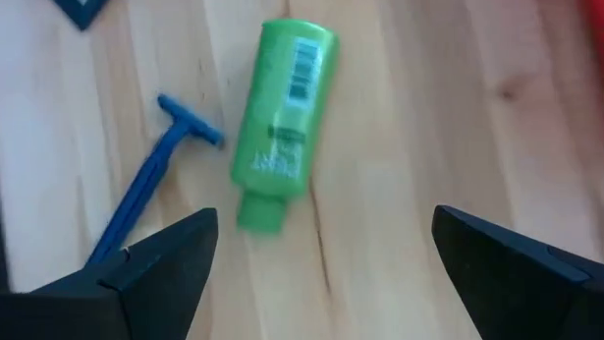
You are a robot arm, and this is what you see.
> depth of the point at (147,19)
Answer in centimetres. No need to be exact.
18 centimetres
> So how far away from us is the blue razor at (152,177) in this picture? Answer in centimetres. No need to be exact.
16 centimetres
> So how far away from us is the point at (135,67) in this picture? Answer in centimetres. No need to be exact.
18 centimetres
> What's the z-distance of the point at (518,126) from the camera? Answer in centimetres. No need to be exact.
15 centimetres
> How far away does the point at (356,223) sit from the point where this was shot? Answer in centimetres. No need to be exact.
16 centimetres
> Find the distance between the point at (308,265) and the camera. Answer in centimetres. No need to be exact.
16 centimetres
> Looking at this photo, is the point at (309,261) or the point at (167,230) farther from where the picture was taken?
The point at (309,261)
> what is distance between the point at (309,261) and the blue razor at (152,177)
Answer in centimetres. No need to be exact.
9 centimetres
